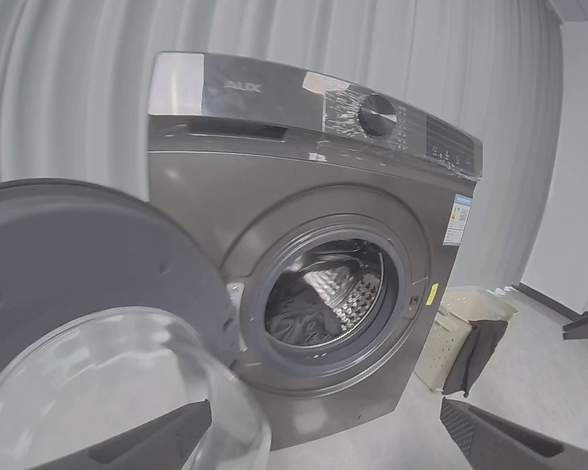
[INFO] distance pixel (538,208) to pixel (226,334) (cm): 257.7
[INFO] measured depth of pixel (312,397) (cm): 47.5
[INFO] pixel (226,334) depth estimate (cm): 30.7
[INFO] Distance (pixel (103,300), pixel (232,419)) (cm): 18.9
[INFO] pixel (103,300) range from camera (cm): 14.2
[INFO] pixel (177,88) z-depth (cm): 26.1
[INFO] viewer distance to pixel (232,419) (cm): 22.1
